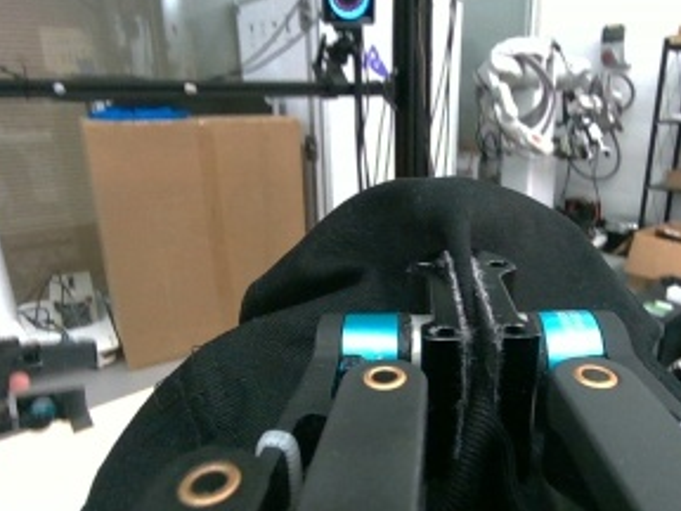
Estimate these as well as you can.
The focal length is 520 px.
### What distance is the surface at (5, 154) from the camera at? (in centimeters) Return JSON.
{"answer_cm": 222.7}

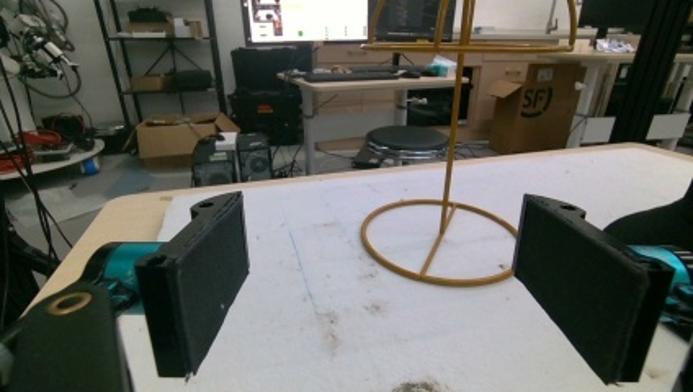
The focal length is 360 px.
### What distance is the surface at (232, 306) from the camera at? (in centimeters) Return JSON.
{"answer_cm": 26.9}

